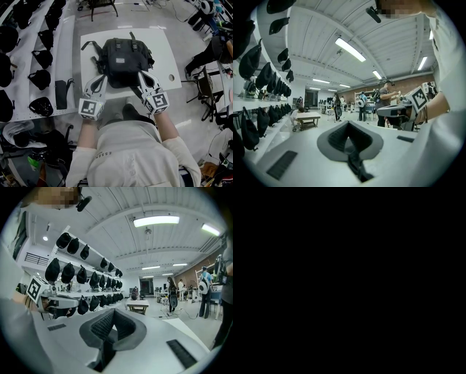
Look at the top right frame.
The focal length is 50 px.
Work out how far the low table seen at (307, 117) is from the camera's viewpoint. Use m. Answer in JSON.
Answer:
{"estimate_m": 1.14}
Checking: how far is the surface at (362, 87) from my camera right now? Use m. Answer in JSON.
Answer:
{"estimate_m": 4.62}
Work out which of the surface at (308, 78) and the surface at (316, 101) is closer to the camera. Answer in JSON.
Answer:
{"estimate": "surface at (308, 78)"}
